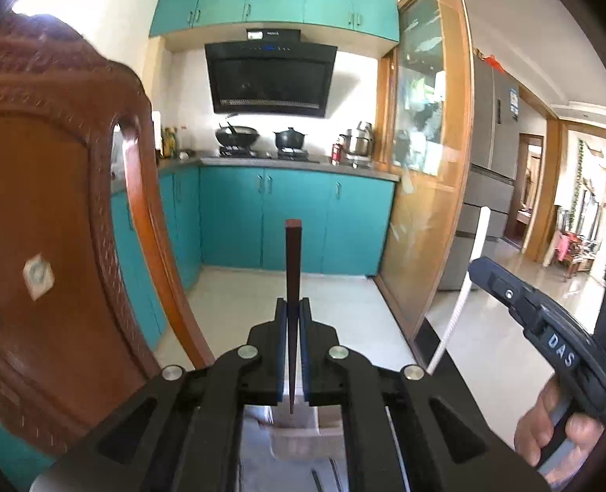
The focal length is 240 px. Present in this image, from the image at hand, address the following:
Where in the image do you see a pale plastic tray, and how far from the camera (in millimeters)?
[308,441], 242 millimeters

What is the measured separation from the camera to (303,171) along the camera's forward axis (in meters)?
1.404

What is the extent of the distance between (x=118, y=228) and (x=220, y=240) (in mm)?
917

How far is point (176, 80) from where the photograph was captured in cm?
149.7

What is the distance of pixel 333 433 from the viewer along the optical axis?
0.236 meters

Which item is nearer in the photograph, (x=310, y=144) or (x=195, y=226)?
(x=195, y=226)

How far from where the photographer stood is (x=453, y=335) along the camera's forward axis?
3.947 ft

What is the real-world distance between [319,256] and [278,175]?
0.600 meters

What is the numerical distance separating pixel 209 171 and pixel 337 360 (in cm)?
151.2

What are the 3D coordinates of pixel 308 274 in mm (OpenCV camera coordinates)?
(36, 196, 1690)

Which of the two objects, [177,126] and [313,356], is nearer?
[313,356]

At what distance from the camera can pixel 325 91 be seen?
1502 millimetres

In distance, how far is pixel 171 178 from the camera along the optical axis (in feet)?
3.313

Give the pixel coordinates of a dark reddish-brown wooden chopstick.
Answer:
[292,268]

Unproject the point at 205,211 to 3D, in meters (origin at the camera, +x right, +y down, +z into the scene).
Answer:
(-0.627, -0.226, 1.467)

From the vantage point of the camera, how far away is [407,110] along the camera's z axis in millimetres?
1289

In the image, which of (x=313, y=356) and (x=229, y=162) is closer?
(x=313, y=356)

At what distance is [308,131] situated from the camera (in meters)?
1.772

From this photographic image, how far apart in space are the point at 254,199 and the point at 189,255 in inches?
20.77
